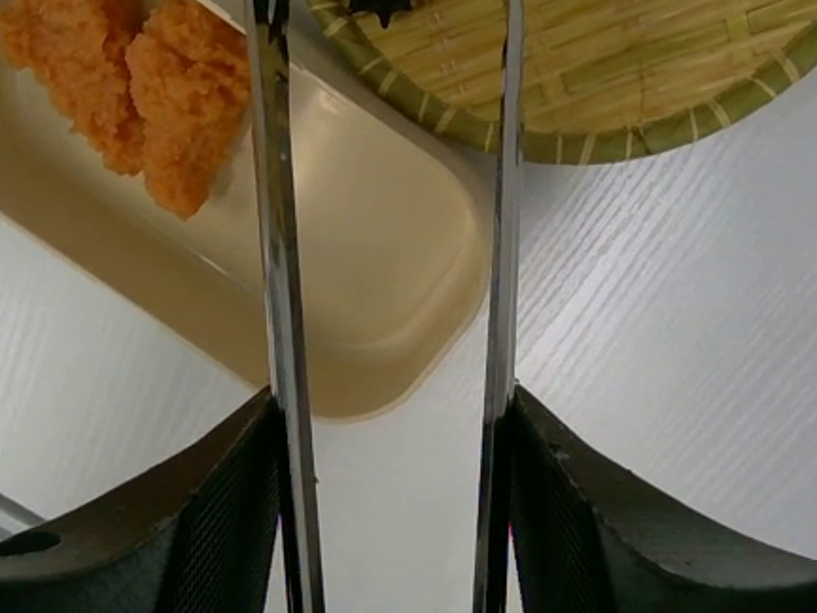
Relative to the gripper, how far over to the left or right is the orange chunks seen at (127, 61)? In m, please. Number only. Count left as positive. 0.081
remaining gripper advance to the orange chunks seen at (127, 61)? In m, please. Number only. 0.115
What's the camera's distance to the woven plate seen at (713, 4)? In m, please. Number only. 0.209
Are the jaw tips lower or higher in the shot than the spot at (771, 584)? higher
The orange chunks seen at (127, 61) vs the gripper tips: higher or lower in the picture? higher
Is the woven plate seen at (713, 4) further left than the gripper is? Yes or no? no
